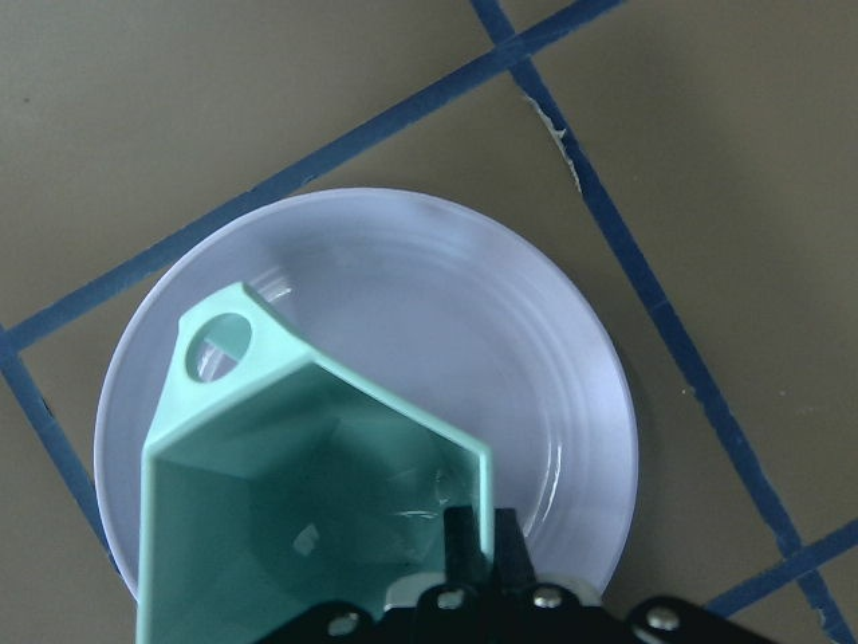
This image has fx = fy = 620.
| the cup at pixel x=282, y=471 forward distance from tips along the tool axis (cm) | 6 |
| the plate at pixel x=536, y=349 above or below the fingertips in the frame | above |
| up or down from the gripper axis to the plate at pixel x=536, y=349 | up |
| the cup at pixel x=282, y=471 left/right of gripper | left |
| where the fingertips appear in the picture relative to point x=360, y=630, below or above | above |
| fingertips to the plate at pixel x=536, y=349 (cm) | 10 |
